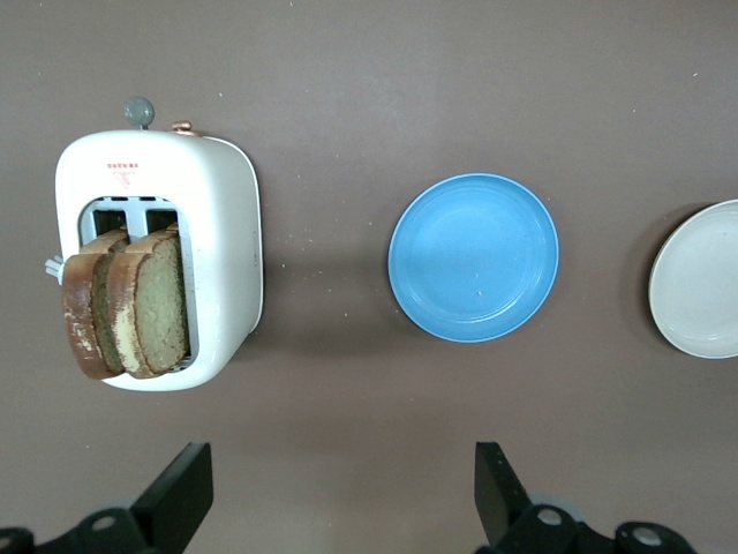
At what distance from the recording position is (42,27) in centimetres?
46.2

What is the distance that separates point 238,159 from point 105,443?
16.41 inches

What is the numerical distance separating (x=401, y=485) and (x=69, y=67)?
0.639 metres

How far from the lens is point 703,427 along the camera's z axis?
60.8 centimetres

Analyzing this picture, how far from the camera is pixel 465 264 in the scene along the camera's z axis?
535mm

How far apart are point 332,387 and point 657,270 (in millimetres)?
425

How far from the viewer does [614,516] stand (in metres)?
0.638

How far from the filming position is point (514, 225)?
0.525 meters

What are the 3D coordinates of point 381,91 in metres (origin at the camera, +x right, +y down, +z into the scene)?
(0.009, -0.209, 0.489)

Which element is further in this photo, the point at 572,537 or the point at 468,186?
the point at 468,186

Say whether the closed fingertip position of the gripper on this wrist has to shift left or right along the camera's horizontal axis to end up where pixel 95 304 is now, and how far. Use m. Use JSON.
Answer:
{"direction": "left", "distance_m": 0.185}

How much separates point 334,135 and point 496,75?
0.623 feet

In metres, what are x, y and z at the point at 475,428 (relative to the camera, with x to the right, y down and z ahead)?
(0.137, 0.196, 0.595)

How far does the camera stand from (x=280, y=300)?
1.778 feet

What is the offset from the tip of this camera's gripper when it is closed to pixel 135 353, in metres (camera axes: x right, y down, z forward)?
(-0.158, -0.011, 0.151)

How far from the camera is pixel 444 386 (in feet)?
1.896

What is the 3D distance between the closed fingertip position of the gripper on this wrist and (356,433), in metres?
0.448

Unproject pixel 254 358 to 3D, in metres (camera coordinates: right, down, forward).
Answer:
(-0.148, 0.096, 0.559)

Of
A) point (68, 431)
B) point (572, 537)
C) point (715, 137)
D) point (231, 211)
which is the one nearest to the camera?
point (572, 537)

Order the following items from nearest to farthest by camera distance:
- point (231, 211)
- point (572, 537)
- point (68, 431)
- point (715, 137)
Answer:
point (572, 537), point (231, 211), point (715, 137), point (68, 431)

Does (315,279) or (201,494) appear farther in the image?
(315,279)

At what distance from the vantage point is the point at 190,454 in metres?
0.139

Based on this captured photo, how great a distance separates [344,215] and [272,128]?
12.4 cm

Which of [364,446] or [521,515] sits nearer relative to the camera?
[521,515]

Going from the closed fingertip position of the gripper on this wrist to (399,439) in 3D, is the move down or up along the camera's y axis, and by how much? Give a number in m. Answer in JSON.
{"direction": "down", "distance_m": 0.147}

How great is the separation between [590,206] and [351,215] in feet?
0.935

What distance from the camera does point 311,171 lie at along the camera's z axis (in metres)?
0.507
